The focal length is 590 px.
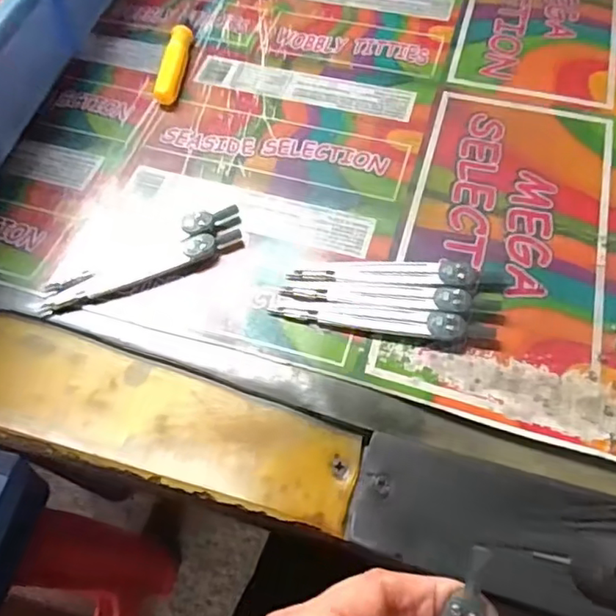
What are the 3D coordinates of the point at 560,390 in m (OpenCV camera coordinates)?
(0.120, 0.039, 0.284)

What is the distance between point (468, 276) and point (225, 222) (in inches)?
5.49

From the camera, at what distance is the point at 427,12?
436mm

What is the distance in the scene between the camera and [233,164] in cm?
36.5

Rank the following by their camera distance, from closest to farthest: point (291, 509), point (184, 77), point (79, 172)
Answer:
point (291, 509) < point (79, 172) < point (184, 77)

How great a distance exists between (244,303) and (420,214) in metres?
0.115

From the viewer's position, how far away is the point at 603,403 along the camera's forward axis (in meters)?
0.279

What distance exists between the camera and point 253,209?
0.345 metres

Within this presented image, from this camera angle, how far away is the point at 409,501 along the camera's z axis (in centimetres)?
25.4

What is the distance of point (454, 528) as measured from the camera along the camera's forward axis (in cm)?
24.9

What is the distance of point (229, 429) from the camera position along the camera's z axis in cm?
27.9

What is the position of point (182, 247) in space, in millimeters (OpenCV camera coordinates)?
(-71, -35, 328)

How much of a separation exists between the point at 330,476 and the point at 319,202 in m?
0.160

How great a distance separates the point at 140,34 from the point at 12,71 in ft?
0.396

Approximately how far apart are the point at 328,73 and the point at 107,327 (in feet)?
0.772

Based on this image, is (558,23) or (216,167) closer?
(216,167)

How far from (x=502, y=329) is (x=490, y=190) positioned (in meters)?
0.095

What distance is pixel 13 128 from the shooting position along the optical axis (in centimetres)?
35.9

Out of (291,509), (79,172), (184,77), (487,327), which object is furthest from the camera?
(184,77)

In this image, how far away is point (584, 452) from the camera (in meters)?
0.266

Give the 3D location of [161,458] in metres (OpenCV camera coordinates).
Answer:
(-0.066, 0.068, 0.270)

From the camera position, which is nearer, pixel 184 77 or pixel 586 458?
pixel 586 458

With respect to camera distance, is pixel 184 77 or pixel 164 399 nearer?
pixel 164 399
